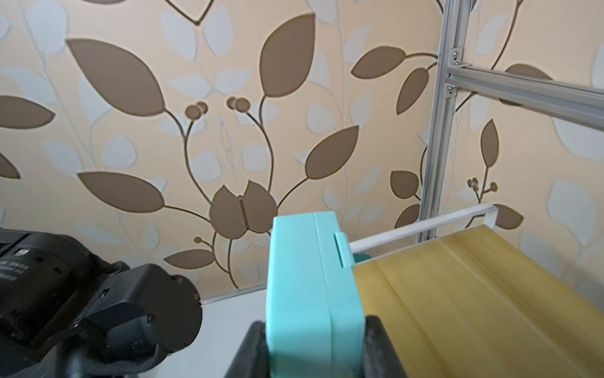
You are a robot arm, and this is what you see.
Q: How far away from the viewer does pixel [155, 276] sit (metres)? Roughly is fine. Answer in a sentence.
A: From the lens, pixel [155, 276] is about 0.22 m away.
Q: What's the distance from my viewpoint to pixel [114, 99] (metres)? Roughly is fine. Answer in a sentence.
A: The photo places pixel [114, 99] at a depth of 0.48 m.
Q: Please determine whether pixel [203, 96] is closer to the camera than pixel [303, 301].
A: no
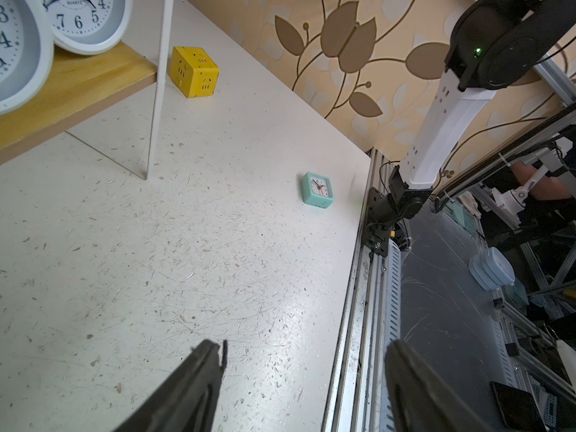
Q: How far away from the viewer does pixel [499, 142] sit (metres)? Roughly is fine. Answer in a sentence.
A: From the lens, pixel [499, 142] is about 0.65 m away.
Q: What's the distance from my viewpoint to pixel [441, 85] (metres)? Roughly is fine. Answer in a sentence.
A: The photo places pixel [441, 85] at a depth of 0.32 m.
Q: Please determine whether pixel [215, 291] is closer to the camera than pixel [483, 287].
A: yes
